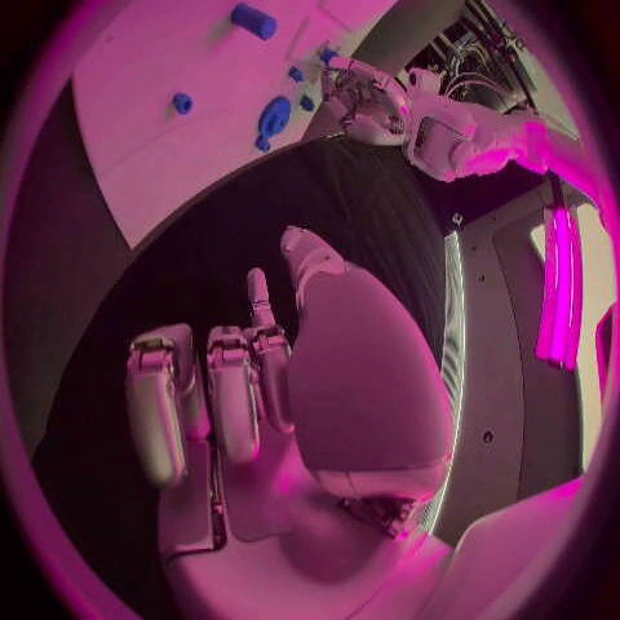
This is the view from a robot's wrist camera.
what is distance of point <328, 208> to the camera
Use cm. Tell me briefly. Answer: Point <328, 208> is at a depth of 87.4 cm.
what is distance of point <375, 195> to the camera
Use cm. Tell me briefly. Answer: Point <375, 195> is at a depth of 116.2 cm.
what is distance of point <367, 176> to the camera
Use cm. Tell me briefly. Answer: Point <367, 176> is at a depth of 115.1 cm.
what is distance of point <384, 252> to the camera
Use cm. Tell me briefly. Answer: Point <384, 252> is at a depth of 111.1 cm.
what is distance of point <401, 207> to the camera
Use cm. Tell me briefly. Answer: Point <401, 207> is at a depth of 138.2 cm.
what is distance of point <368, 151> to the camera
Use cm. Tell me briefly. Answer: Point <368, 151> is at a depth of 124.9 cm.
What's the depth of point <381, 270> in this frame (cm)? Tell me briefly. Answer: The camera is separated from point <381, 270> by 106.6 cm.
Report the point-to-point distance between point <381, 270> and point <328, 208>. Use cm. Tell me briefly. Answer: Point <381, 270> and point <328, 208> sit about 47.8 cm from each other.
